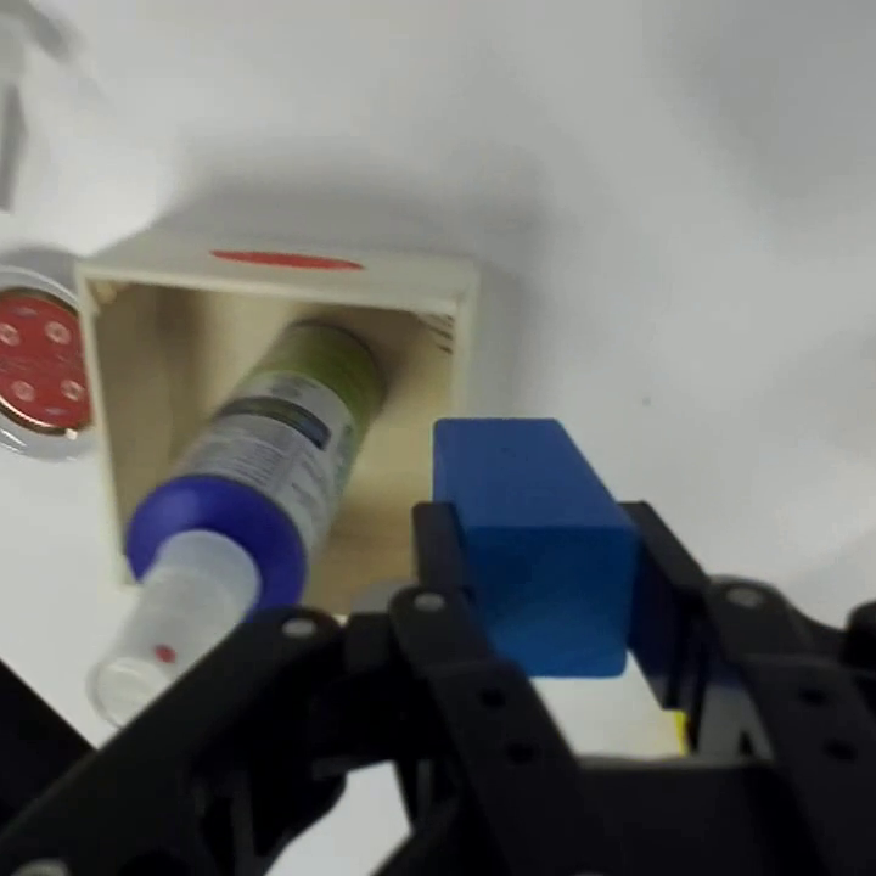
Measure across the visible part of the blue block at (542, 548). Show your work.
True size ≈ 2.9 cm
Edges: (464, 547), (637, 550)
Apparent size = √((637 - 464)² + (550 - 547)²) = 173 px
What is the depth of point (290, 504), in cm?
25.5
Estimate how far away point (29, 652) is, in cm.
47.9
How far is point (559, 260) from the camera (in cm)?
33.3
